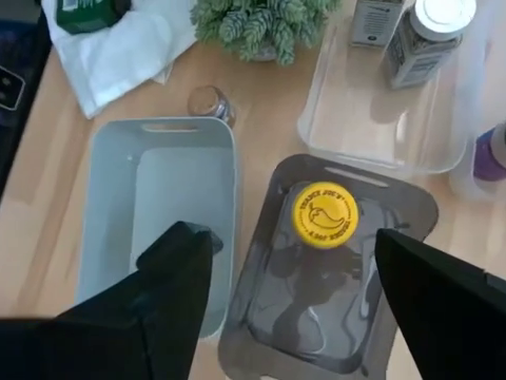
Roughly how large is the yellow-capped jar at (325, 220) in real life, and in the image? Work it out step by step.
True span ≈ 4.9 cm
Endpoints: (325, 182), (325, 248)
Apparent span = 248 - 182 = 66 px
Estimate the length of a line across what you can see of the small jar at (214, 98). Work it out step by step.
True span ≈ 2.9 cm
Endpoints: (209, 116), (218, 89)
Apparent span = sqrt((218 - 209)^2 + (116 - 89)^2) = 28 px
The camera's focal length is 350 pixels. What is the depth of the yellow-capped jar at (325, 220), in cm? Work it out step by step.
Depth = focal length * true span / apparent span = 350 * 4.9 / 66 = 26.0 cm
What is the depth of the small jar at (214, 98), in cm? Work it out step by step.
Depth = focal length * true span / apparent span = 350 * 2.9 / 28 = 36.2 cm
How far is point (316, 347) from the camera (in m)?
0.346
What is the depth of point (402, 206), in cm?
31.7
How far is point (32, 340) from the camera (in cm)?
3.6
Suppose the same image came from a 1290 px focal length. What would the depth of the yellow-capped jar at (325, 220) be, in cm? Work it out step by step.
Depth = focal length * true span / apparent span = 1290 * 4.9 / 66 = 95.8 cm
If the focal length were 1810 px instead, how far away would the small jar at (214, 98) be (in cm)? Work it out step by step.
Depth = focal length * true span / apparent span = 1810 * 2.9 / 28 = 187.5 cm
